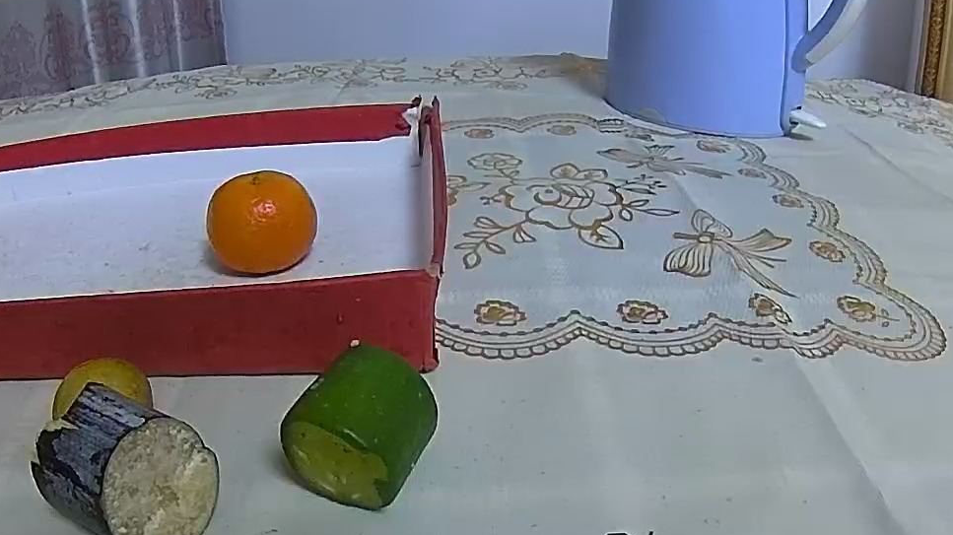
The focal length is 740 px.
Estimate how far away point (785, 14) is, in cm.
39.7
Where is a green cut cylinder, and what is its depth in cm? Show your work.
Position in the image: (360, 426)
Edge pixels: (317, 494), (401, 355)
Size in pixels = sqrt((401 - 317)^2 + (494 - 355)^2) = 162 px
Real size ≈ 3.9 cm
Depth = focal length * real size / size in pixels = 740 * 3.9 / 162 = 17.8 cm
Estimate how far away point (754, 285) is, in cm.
26.4
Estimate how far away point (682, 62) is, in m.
0.43
